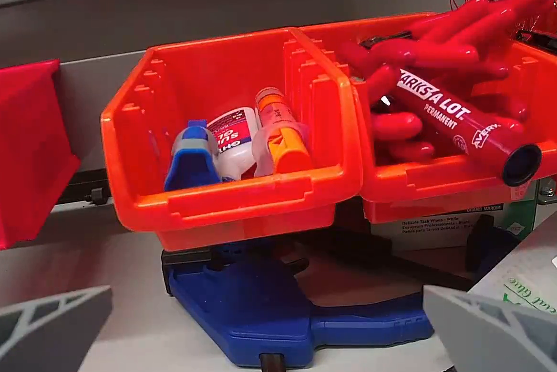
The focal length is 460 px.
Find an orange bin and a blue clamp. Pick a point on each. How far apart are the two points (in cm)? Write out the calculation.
Orange bin: at (239, 69), depth ≈ 32.1 cm
Blue clamp: at (243, 295), depth ≈ 27.8 cm
Offset across the image ≈ 14.6 cm
Depth offset = 32.1 - 27.8 = 4.3 cm
Distance = √(offset across the image² + depth offset²) = √(14.6² + 4.3²) = 15.2 cm
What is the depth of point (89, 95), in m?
0.321
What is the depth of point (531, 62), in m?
0.212
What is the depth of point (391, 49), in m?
0.252
